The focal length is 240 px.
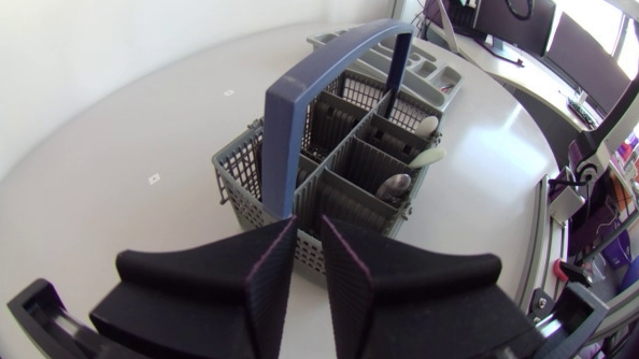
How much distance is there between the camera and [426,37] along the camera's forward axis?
1195 millimetres

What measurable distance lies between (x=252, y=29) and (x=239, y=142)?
2.147ft

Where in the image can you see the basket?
(256,175)

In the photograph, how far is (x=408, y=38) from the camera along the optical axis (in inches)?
8.42

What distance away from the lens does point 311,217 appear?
0.229 metres

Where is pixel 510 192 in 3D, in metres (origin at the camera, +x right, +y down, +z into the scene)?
(0.355, 0.034, 0.352)

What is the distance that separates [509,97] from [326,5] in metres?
0.790

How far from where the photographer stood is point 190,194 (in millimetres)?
295

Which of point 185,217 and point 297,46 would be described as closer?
point 185,217

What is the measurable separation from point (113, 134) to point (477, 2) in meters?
1.478

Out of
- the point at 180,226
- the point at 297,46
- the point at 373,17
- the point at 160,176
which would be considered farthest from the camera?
the point at 373,17

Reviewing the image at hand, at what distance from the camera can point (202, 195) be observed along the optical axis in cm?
29.7

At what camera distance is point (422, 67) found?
558 mm

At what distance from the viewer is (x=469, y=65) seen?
2.381 feet

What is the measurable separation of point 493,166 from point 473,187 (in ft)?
0.321

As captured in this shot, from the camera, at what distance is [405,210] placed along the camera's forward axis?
169mm

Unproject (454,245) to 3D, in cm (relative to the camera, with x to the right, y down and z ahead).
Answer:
(18.1, 9.2, 28.5)

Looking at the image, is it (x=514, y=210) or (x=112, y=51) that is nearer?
(x=514, y=210)
